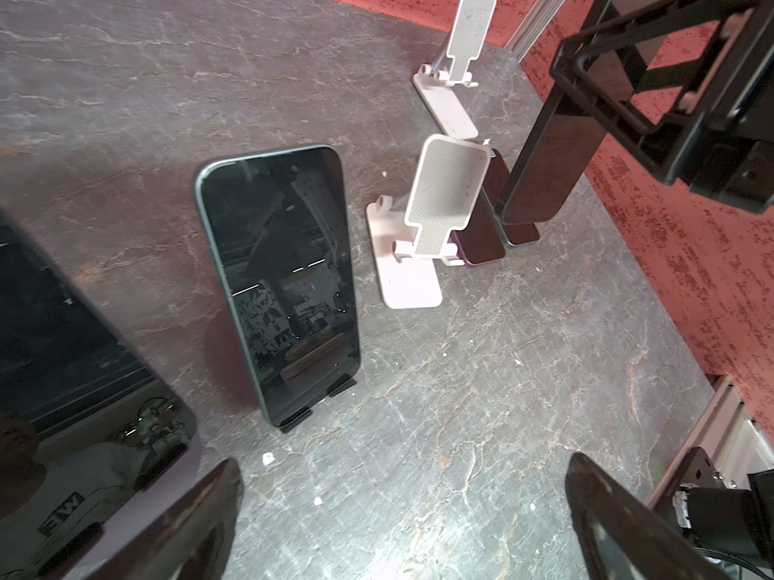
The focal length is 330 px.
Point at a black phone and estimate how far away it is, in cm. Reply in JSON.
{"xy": [270, 200], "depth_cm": 14.7}
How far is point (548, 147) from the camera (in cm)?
18.3
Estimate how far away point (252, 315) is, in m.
0.16
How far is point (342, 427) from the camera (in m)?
0.25
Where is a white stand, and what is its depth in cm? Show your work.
Pixel: (454, 155)
Opposite edges: (396, 308), (440, 135)
Span in pixels = sqrt((440 - 396)^2 + (308 - 135)^2) = 179 px
Real span ≈ 14.5 cm
Depth = focal length * real span / span in pixels = 330 * 14.5 / 179 = 26.7 cm
